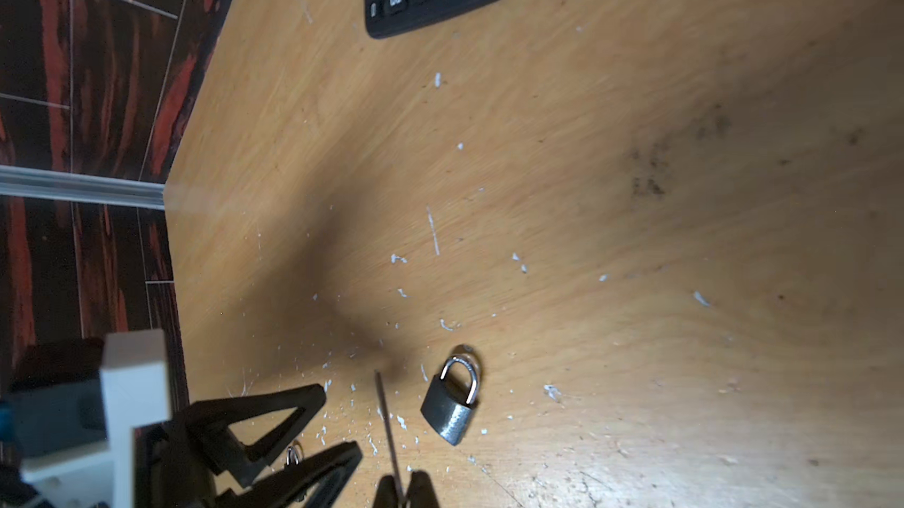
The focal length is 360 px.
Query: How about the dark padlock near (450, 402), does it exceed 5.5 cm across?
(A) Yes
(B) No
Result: (B) No
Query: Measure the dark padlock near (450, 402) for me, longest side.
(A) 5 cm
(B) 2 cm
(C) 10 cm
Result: (A) 5 cm
